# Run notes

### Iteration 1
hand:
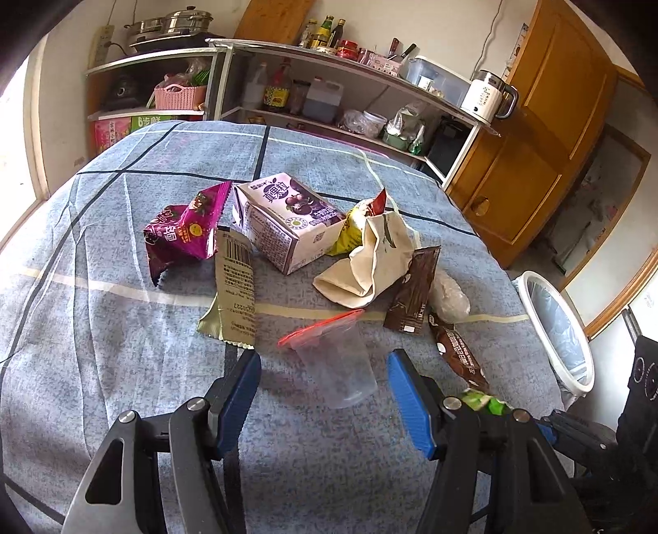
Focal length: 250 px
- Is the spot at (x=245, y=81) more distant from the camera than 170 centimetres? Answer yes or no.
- no

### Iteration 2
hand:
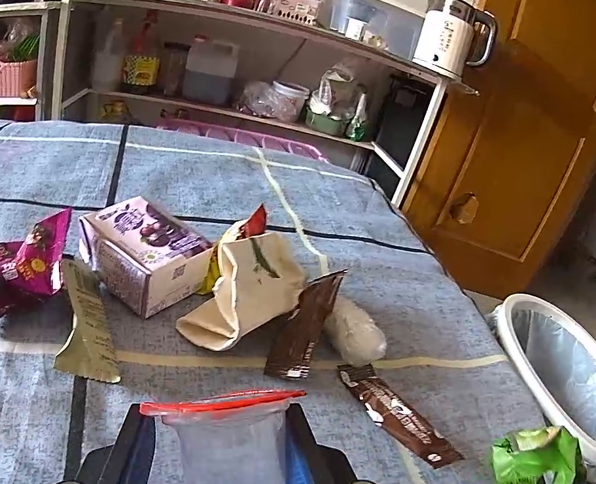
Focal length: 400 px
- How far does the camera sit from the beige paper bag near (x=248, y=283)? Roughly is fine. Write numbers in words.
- twenty-one centimetres
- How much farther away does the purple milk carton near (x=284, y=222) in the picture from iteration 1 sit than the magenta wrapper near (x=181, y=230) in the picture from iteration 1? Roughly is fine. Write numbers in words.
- three centimetres

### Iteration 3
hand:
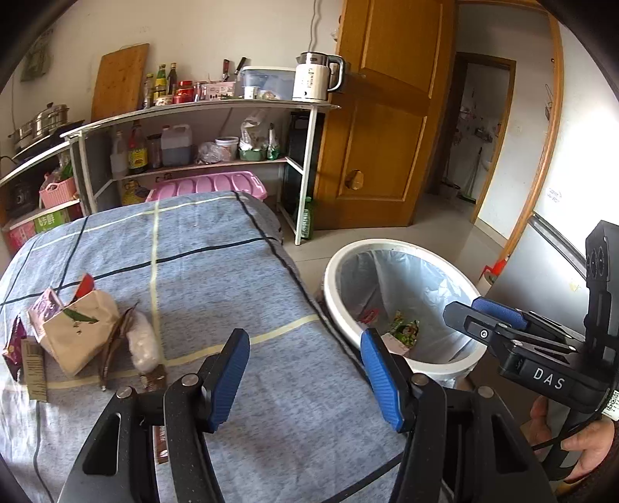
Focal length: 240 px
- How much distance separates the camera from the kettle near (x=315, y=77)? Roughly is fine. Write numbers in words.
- seventy-one centimetres
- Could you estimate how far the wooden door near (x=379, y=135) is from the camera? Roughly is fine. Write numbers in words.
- one hundred thirteen centimetres
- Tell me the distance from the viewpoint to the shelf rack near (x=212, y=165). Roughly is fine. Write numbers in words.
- one hundred five centimetres

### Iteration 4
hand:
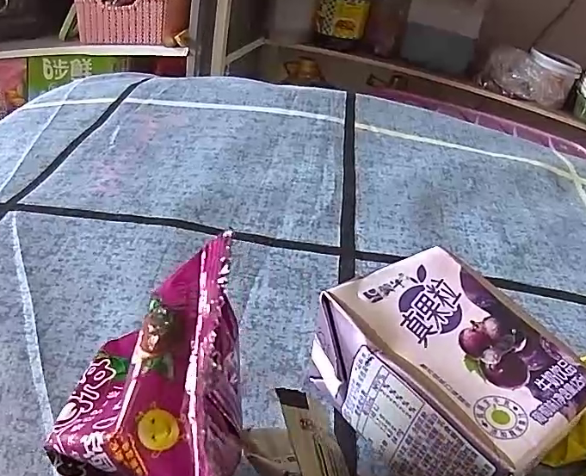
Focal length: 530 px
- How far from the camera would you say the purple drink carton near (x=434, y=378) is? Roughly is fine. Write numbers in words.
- thirteen centimetres
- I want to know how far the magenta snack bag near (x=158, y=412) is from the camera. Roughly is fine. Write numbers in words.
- nine centimetres
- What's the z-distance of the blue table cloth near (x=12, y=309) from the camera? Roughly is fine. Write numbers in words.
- eighteen centimetres
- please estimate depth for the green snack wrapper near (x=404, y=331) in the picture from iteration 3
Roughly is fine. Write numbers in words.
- thirty-seven centimetres
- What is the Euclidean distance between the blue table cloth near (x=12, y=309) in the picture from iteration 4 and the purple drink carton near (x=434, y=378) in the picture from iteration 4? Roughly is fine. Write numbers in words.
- fifteen centimetres
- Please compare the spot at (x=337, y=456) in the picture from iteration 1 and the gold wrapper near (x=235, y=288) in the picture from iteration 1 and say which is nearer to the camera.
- the spot at (x=337, y=456) in the picture from iteration 1
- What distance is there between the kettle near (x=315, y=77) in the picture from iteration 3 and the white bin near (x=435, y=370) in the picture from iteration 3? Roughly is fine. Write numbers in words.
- one hundred one centimetres
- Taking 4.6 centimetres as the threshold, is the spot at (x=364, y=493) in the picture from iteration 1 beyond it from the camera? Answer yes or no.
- yes
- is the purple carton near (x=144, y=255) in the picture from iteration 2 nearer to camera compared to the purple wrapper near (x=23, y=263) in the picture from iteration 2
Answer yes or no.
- no
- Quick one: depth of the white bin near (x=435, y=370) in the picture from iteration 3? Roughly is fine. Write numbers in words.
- nineteen centimetres
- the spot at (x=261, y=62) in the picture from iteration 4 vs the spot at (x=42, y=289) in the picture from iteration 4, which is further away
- the spot at (x=261, y=62) in the picture from iteration 4
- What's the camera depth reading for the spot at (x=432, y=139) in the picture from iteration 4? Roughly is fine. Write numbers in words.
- thirty-six centimetres
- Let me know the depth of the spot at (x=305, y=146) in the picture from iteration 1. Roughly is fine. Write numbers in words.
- thirty-five centimetres
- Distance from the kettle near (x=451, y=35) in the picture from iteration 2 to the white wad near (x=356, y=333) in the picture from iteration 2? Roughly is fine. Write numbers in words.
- one hundred two centimetres
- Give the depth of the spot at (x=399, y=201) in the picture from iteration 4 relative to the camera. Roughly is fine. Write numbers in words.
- twenty-eight centimetres
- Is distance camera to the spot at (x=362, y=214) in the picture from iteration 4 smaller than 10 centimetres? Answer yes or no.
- no
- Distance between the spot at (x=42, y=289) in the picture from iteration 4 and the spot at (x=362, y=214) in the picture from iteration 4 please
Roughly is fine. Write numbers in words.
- fifteen centimetres
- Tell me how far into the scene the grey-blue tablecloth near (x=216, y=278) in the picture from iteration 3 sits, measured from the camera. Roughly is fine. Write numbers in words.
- twenty-six centimetres
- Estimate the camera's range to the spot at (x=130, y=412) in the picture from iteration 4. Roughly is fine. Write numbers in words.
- nine centimetres
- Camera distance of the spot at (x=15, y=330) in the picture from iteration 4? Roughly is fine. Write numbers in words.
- seventeen centimetres
